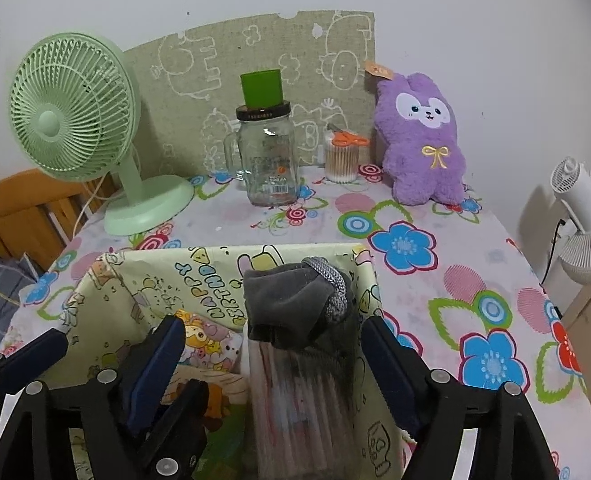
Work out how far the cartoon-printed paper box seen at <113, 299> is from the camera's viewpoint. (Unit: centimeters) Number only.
17.7
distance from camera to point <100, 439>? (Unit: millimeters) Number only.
41
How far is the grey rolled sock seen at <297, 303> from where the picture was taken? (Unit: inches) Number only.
4.9
